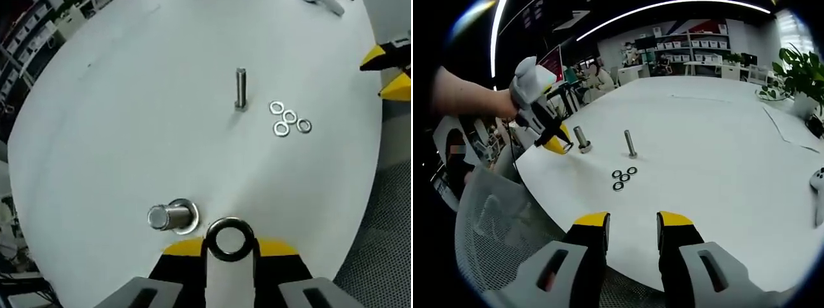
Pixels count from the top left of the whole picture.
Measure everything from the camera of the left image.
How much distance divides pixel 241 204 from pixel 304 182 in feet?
0.236

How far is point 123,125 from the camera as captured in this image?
23.4cm

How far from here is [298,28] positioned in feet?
0.793

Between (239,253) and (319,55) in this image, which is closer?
(239,253)

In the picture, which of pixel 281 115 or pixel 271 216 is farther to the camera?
pixel 281 115

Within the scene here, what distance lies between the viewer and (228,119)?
203mm

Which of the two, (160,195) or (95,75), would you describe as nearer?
(160,195)

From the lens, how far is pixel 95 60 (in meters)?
0.332

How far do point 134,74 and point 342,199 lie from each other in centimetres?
35.5

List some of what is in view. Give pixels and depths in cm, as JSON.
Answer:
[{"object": "held washer", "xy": [228, 239], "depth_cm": 16.2}]

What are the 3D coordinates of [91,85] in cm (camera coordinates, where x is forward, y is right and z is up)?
(29.3, -24.3, 14.3)

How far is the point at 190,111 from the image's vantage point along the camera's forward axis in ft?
0.711

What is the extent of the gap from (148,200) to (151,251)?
6.0 cm

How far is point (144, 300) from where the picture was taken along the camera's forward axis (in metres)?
0.045

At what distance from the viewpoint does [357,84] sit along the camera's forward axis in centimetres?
18.4

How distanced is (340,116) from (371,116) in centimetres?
6.4

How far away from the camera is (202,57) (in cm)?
24.6

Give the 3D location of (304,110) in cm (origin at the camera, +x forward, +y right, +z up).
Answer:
(18.8, 12.2, 5.6)
